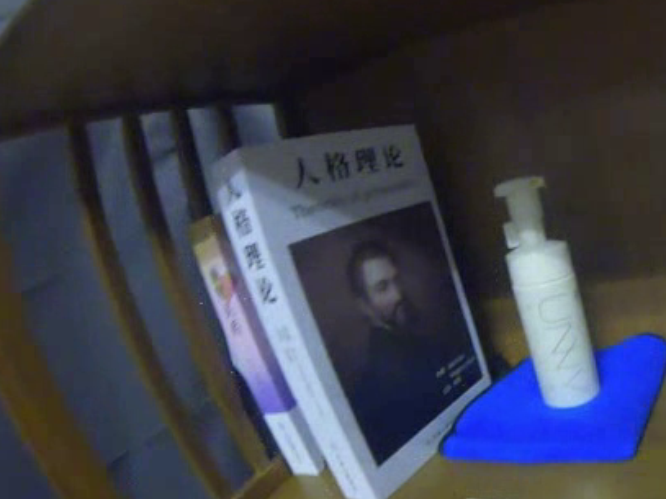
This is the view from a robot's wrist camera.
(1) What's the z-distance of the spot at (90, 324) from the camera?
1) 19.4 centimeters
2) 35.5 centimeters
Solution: 2) 35.5 centimeters
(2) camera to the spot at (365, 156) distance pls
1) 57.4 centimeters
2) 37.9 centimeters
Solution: 2) 37.9 centimeters
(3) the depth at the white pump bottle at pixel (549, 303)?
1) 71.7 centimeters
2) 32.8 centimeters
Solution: 2) 32.8 centimeters
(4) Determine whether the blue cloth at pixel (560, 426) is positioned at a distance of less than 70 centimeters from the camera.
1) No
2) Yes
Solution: 2) Yes
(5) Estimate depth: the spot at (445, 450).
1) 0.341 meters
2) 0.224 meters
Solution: 1) 0.341 meters
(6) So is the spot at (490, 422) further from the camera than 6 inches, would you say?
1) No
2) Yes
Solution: 2) Yes
